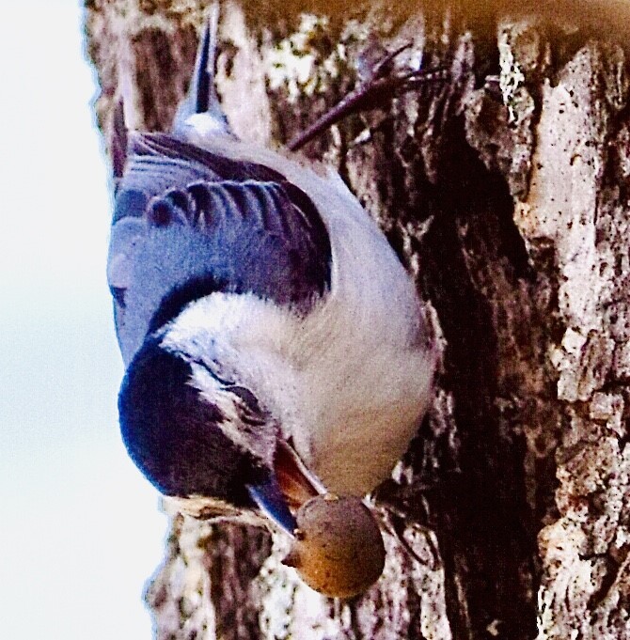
Operator: what is distance of the brown acorn at (337, 546) to the camera
Answer in cm.
Robot: 27.1
Operator: Quick one: depth of point (541, 535)? Answer in cm.
Robot: 31.0
Operator: Which object lies further away from the lens, point (307, 60) or point (223, 336)?
Robot: point (307, 60)
Operator: is the white-breasted nuthatch at (259, 321) further away than 40 cm from cam
Robot: No
Operator: Let me know the depth of point (324, 428). Answer in cm.
Robot: 29.7
